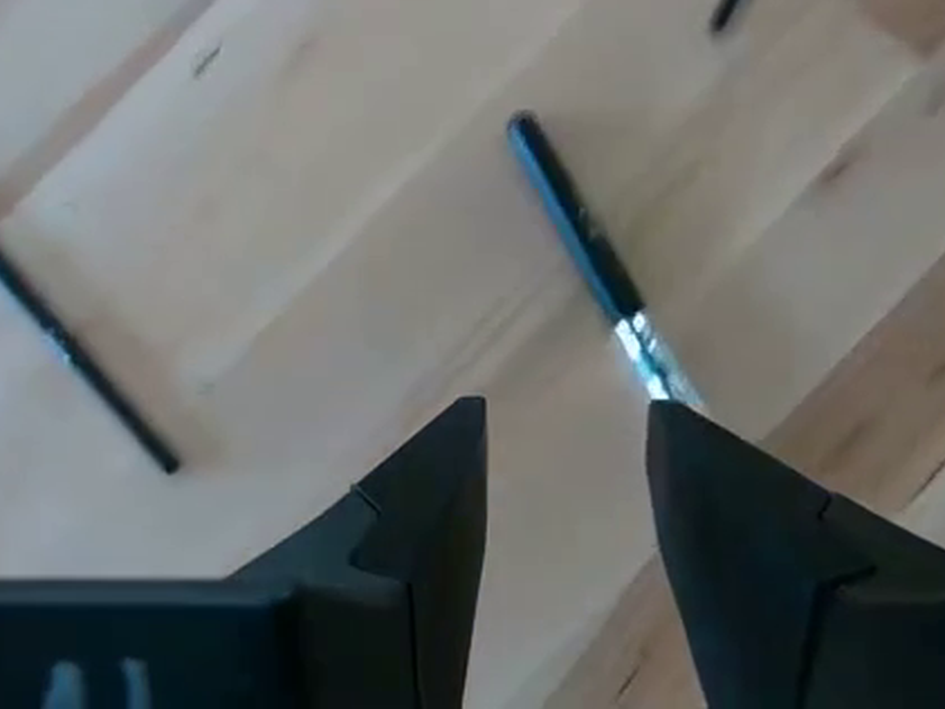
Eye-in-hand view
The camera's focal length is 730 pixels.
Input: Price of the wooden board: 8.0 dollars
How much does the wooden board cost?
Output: 8.0 dollars
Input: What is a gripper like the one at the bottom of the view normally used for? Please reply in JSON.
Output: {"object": "gripper", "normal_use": "grasping and holding objects"}
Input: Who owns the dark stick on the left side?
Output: Can't tell from the photo
Input: How far apart are the fingertips and the silvery ferrule at (638,346)?
Output: 4.5 in
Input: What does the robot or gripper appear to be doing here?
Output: Probably picking up thin, stick-like items
